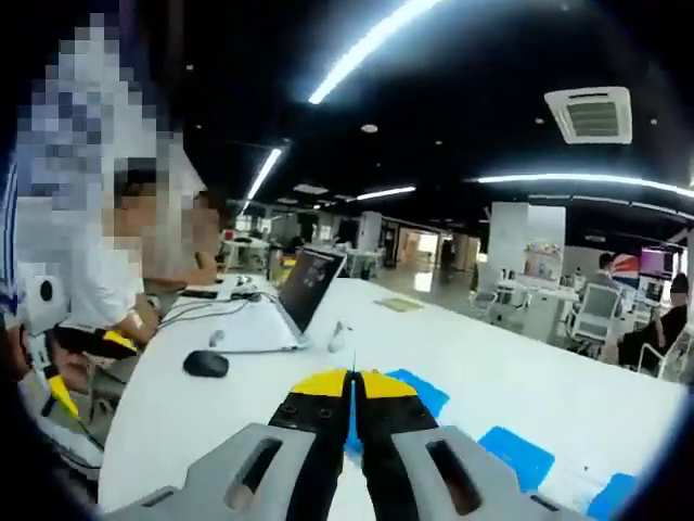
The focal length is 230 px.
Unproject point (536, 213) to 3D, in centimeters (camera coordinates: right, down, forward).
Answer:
(314.5, -84.1, 293.6)

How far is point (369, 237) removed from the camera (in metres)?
4.913

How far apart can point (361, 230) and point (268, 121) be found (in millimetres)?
2954

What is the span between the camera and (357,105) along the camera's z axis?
227.5 centimetres

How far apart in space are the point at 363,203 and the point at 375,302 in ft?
13.471

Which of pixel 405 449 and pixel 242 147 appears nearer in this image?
pixel 405 449

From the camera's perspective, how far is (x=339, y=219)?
5021 mm

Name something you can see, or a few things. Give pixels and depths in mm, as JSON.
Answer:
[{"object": "laptop", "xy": [309, 288], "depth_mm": 620}]

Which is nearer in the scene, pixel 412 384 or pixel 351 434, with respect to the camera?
pixel 351 434

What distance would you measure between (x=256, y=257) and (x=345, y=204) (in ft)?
7.661

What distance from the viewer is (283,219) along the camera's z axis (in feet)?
16.635

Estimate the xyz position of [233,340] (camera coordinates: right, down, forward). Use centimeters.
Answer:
(-29.0, 19.0, 48.1)

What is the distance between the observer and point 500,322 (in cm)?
239.1

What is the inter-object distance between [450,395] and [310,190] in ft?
16.135

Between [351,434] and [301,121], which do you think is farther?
[301,121]

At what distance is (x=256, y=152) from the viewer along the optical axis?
141.72 inches

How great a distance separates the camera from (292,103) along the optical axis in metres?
2.267

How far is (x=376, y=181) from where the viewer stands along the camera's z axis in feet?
15.198
